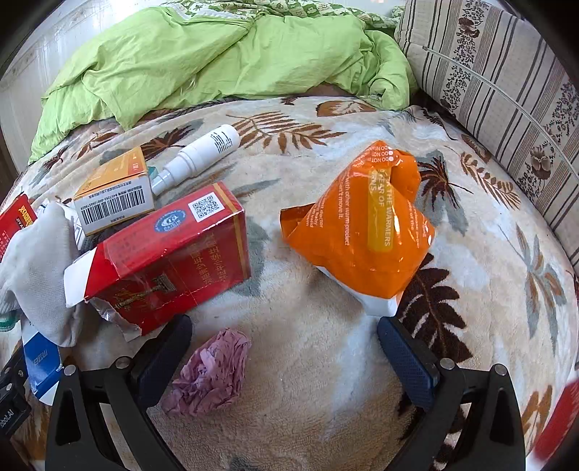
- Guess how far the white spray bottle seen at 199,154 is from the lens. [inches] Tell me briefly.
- Somewhere near 6.9 inches.
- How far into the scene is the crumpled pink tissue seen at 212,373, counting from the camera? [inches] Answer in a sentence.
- It's about 3.2 inches away.
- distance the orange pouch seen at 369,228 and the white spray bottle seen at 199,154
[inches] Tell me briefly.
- Just about 6.4 inches.
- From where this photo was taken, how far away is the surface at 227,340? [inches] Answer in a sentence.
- It's roughly 3.7 inches from the lens.
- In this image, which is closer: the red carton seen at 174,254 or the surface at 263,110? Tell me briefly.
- The red carton seen at 174,254, I think.
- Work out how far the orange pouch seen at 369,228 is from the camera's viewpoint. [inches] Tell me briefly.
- Around 3.2 inches.
